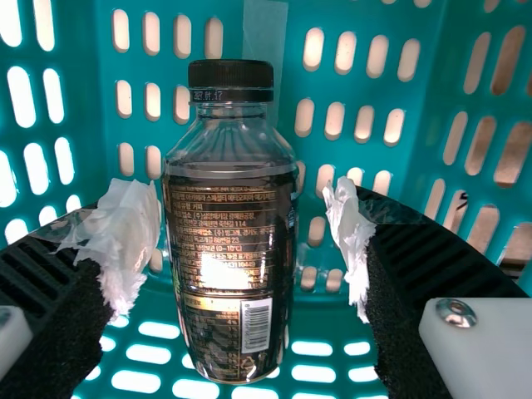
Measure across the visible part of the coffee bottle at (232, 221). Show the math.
Physical size ≈ 5.9 cm
Endpoints: (166, 221), (294, 221)
Apparent size = 294 − 166 = 128 px
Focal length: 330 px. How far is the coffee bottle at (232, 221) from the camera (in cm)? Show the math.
Depth = focal length × physical size ÷ apparent size = 330 × 5.9 ÷ 128 = 15.2 cm
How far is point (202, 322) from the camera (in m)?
0.15
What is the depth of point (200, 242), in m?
0.14
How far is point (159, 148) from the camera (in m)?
0.20
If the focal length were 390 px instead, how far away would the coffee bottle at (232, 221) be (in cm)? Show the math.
Depth = focal length × physical size ÷ apparent size = 390 × 5.9 ÷ 128 = 18.0 cm
